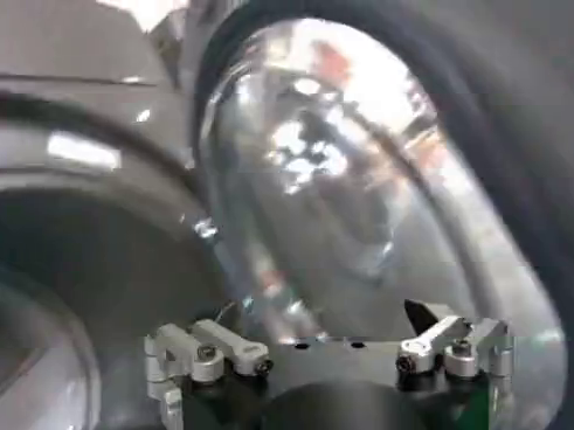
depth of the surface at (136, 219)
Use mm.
around 484 millimetres

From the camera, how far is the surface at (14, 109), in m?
around 0.407 metres

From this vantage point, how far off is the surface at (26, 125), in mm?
around 412 millimetres

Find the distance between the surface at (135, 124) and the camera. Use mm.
around 531 millimetres

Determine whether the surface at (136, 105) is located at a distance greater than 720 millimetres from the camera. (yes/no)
no

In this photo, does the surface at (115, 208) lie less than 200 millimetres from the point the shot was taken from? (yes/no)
no

